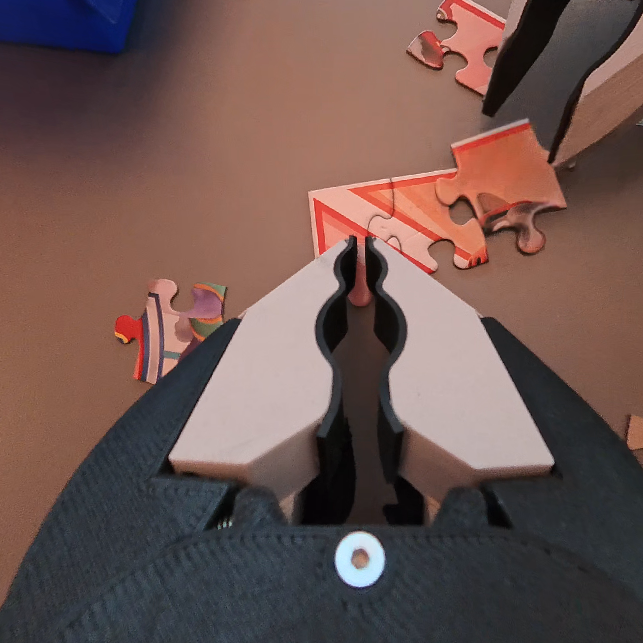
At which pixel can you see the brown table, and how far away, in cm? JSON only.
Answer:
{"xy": [248, 118], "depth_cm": 16.6}

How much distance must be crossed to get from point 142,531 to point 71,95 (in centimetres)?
20.0

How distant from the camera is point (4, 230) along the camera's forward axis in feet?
0.61

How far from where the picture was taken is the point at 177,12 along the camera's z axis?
176 millimetres

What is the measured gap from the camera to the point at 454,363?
0.08 metres

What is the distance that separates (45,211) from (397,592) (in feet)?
0.66

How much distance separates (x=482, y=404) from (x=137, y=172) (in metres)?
0.17

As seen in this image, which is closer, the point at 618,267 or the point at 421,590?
the point at 421,590

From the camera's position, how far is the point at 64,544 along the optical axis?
0.06m

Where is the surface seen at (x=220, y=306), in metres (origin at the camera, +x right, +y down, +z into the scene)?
(-0.038, -0.007, 0.163)

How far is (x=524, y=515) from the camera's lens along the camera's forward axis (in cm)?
5.7

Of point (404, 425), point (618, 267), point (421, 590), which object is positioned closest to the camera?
point (421, 590)

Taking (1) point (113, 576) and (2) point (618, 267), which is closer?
(1) point (113, 576)

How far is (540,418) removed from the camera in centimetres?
6.9

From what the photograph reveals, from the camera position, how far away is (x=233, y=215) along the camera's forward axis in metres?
0.17

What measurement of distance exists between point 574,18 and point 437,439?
181 millimetres

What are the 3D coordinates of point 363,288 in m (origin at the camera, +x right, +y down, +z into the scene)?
(0.018, -0.014, 0.151)

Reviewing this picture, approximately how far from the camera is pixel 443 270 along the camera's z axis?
5.74 inches
